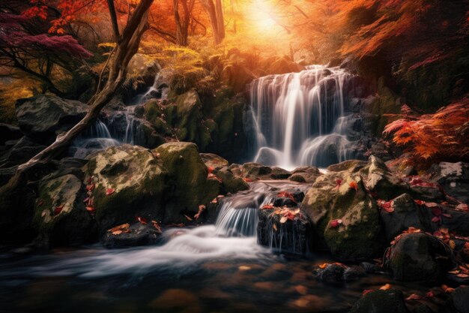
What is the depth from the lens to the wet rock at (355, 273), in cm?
386.3
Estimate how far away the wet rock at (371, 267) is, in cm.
401.0
